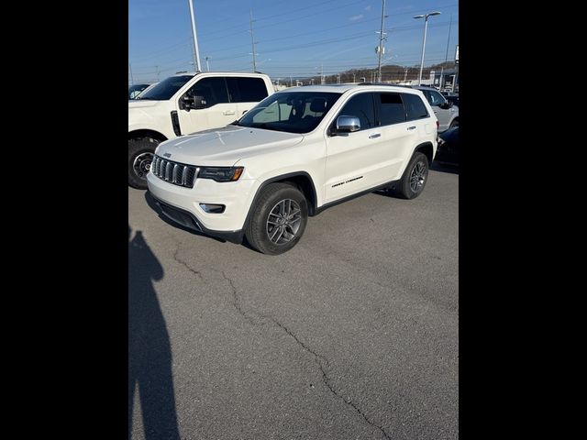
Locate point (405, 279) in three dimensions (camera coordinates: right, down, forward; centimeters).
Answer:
(116, 61, 349)

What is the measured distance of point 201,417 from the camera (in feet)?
6.66

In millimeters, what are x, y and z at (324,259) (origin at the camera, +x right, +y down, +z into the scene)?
(353, 458, 3875)

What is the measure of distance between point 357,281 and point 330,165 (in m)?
1.46

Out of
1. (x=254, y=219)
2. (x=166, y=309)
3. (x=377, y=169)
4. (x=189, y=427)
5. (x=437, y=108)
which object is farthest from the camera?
(x=437, y=108)

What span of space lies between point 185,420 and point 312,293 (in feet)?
5.09

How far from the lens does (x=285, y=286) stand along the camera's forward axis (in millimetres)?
3369

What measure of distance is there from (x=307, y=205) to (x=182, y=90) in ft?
14.2

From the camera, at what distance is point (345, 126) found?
3.82 meters

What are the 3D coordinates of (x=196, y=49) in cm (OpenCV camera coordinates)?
(-472, -829, 1644)

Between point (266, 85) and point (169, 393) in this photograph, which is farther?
point (266, 85)

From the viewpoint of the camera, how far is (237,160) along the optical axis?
10.9 ft

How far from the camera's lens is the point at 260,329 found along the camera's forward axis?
2.77m

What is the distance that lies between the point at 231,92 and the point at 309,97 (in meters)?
3.20

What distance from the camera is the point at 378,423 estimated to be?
1977 millimetres

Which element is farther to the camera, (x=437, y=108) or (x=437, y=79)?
(x=437, y=79)

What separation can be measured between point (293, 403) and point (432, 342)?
47.0 inches

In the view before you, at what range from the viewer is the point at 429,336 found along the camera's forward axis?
2.66 metres

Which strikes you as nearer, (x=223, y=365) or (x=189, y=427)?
(x=189, y=427)

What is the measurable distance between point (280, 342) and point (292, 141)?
217 centimetres

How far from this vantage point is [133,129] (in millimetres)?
6141

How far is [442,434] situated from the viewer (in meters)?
1.92

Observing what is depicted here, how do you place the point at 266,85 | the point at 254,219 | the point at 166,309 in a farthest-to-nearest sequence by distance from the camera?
the point at 266,85 → the point at 254,219 → the point at 166,309
